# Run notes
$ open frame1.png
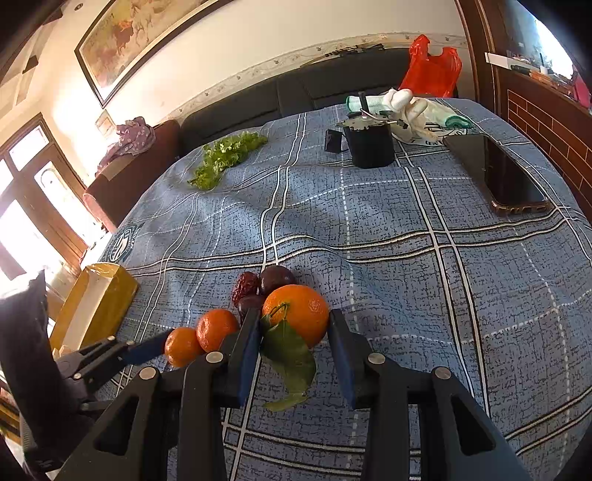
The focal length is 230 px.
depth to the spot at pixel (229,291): 20.0 cm
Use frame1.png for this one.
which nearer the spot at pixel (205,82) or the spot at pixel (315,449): the spot at pixel (315,449)
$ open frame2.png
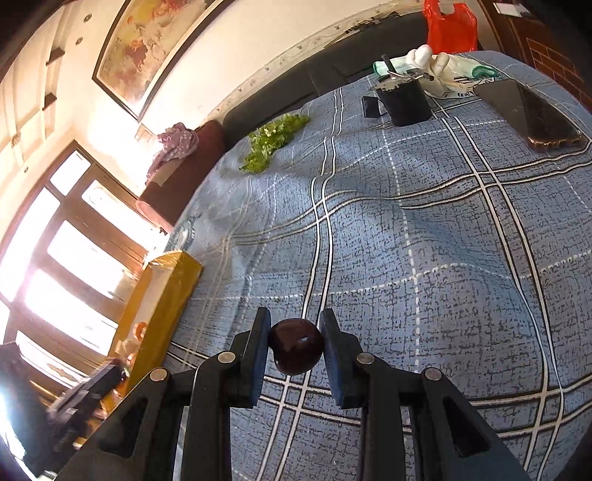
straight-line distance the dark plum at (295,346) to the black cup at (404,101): 26.3 cm
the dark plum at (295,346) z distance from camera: 9.9 cm
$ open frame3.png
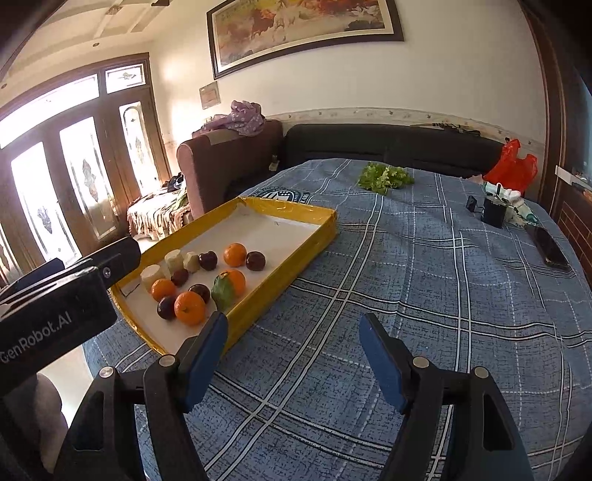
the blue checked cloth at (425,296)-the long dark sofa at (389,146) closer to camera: the blue checked cloth
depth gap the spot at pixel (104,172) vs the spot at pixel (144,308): 176.8 cm
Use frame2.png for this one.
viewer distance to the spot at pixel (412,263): 12.5 cm
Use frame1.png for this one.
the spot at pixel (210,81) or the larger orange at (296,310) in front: the larger orange at (296,310)
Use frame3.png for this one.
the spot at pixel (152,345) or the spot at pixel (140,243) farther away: the spot at pixel (140,243)
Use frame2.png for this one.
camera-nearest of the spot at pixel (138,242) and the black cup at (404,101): the black cup at (404,101)
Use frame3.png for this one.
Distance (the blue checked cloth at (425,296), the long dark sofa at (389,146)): 141.3 cm
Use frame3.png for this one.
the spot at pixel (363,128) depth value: 139.1 cm
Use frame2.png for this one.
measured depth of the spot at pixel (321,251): 19.0 cm
